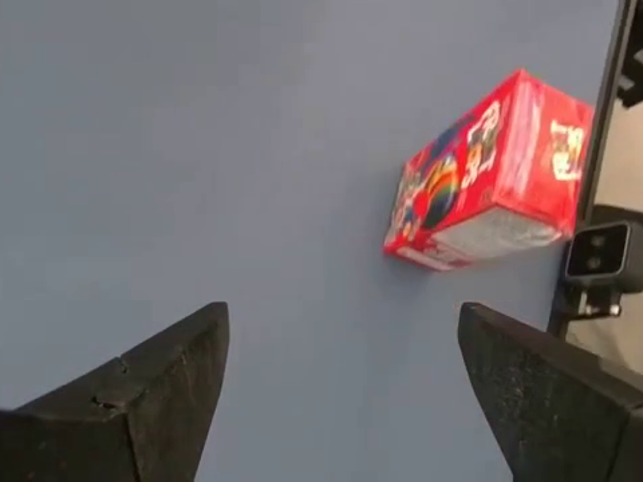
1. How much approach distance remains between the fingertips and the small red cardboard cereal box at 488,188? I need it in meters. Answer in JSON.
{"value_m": 0.091}
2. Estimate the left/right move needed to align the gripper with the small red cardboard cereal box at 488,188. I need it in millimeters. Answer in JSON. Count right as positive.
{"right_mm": 69}
